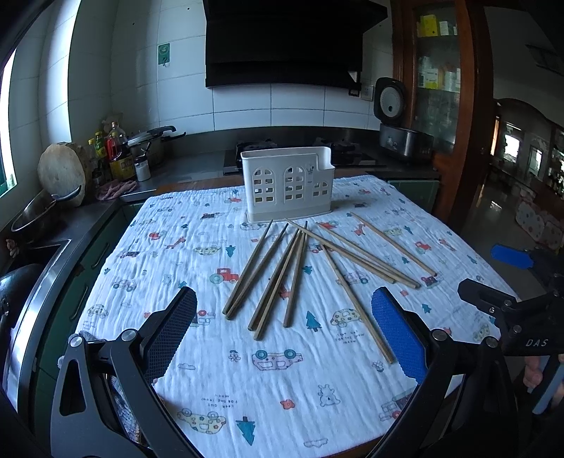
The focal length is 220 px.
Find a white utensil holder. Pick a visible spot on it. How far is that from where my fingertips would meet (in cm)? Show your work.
Where the fingertips would meet: at (284, 284), depth ≈ 13.1 cm
White utensil holder: at (288, 183), depth ≈ 43.0 cm
Ahead = object depth - fingertip depth = 43.0 - 13.1 = 29.9 cm
Right of the fingertips ≈ 0.9 cm
Down from the fingertips ≈ -12.3 cm
Straight-line distance = sqrt(ahead^2 + right^2 + down^2) = sqrt(29.9^2 + 0.9^2 + (-12.3)^2) = 32.3 cm
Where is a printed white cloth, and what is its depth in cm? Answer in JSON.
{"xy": [316, 388], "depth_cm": 18.0}
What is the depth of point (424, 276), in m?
0.31
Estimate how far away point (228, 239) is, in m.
0.41
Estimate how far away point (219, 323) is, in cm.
25.0
